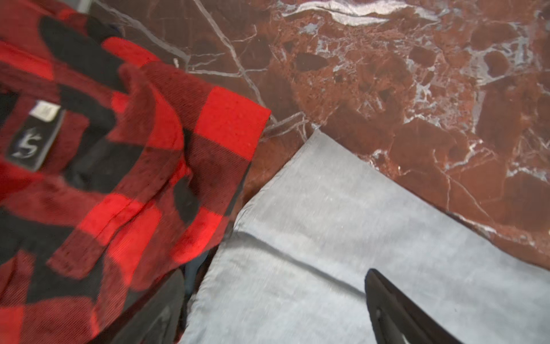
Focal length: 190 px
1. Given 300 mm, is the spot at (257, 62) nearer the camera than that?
Yes.
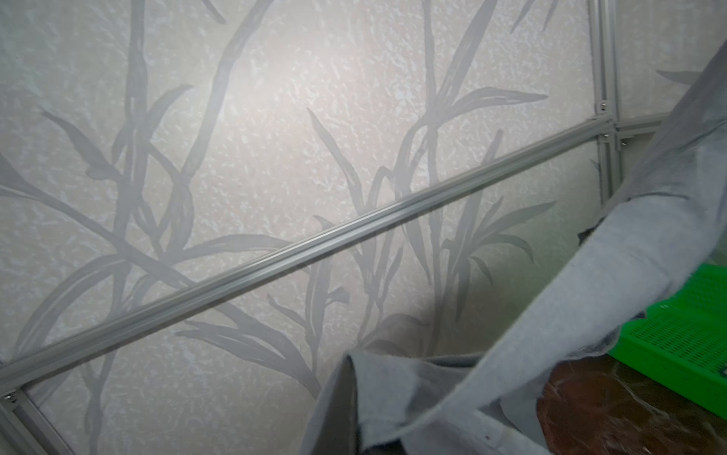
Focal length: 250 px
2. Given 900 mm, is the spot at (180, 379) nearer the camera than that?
Yes.
